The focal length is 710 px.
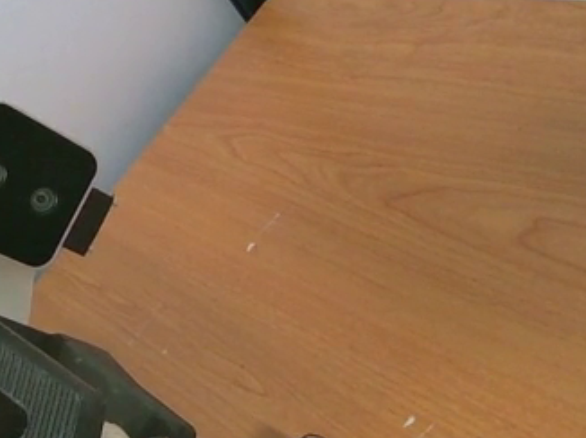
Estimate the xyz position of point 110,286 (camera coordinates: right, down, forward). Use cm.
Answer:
(-16.6, 6.1, 62.8)

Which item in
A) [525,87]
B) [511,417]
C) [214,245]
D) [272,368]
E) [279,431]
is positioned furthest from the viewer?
[214,245]

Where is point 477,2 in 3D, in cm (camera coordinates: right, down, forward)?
(15.3, -18.1, 60.7)

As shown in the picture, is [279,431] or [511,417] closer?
[511,417]

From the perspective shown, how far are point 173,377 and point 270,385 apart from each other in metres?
0.088

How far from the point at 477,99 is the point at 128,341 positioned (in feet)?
1.098

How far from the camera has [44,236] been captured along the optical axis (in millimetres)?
212

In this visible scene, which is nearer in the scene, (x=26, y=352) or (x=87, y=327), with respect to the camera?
(x=26, y=352)

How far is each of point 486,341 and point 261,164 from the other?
0.272m

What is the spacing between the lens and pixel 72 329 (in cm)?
61.8

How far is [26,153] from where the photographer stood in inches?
7.98

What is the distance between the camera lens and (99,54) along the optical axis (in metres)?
0.732

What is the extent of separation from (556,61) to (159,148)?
0.383m

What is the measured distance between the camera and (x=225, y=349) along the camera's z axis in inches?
20.31

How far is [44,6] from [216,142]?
22.0cm

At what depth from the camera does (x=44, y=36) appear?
2.252ft

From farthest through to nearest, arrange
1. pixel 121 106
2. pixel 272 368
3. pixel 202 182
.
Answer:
1. pixel 121 106
2. pixel 202 182
3. pixel 272 368

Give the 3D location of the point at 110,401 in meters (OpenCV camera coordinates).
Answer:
(-0.044, 0.044, 0.166)

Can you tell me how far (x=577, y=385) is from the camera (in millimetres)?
385

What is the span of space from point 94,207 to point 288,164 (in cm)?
38.8

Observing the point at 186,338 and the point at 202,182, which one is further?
the point at 202,182

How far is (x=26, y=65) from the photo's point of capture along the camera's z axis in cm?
68.3

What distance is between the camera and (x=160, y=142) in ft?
2.379
